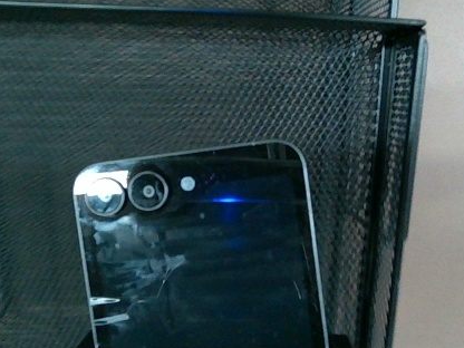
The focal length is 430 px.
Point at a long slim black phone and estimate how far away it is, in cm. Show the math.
Pixel: (197, 240)
Opposite edges: (88, 297), (317, 267)
Apparent span = sqrt((317 - 88)^2 + (297 - 267)^2) = 231 px
Real span: about 7.2 cm
Distance from the camera = focal length * real span / apparent span = 430 * 7.2 / 231 = 13.4 cm
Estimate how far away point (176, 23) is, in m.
0.154
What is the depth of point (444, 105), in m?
0.310
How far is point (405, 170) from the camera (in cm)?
17.0
